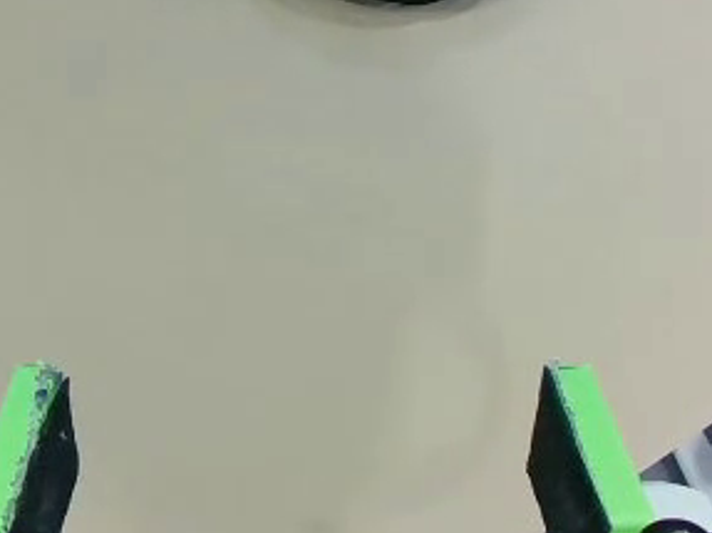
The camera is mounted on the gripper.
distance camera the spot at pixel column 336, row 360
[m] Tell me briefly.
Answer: The spot at pixel column 336, row 360 is at a depth of 0.307 m.
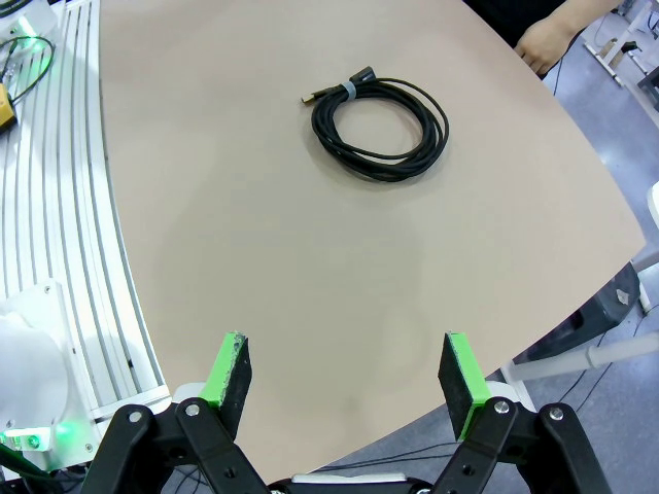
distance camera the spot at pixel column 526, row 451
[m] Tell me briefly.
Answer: The spot at pixel column 526, row 451 is at a depth of 0.087 m.
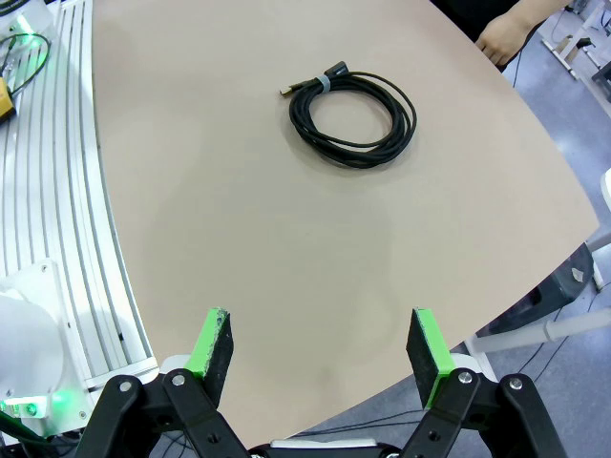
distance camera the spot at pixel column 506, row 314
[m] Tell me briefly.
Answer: The spot at pixel column 506, row 314 is at a depth of 1.150 m.
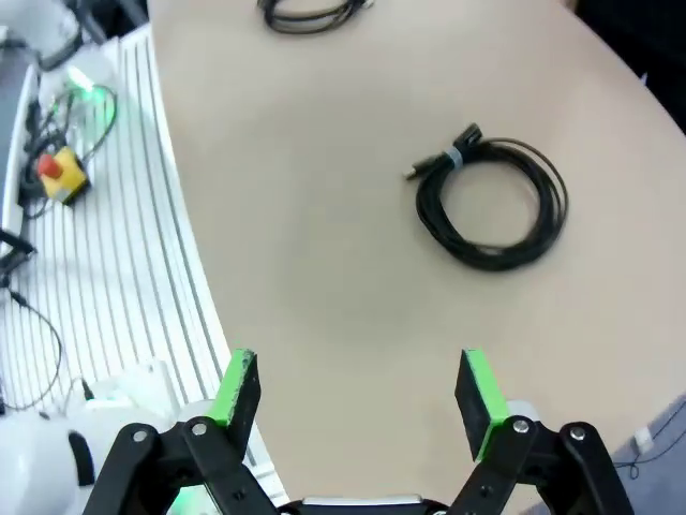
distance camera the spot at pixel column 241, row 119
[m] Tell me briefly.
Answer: The spot at pixel column 241, row 119 is at a depth of 0.414 m.
